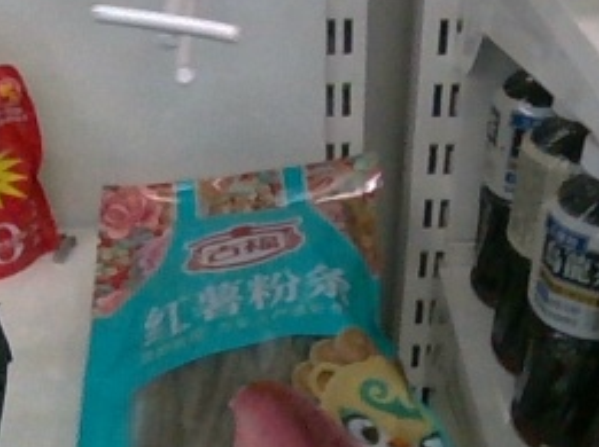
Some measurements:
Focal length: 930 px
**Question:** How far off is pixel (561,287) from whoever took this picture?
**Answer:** approx. 510mm

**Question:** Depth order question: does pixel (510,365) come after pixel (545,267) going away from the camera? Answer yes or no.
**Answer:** yes

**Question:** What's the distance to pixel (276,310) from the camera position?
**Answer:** approx. 534mm

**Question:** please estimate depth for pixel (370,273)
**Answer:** approx. 596mm

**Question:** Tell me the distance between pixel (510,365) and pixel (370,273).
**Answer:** approx. 121mm

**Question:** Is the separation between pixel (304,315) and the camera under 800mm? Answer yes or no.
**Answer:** yes

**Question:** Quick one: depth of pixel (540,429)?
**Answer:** approx. 575mm

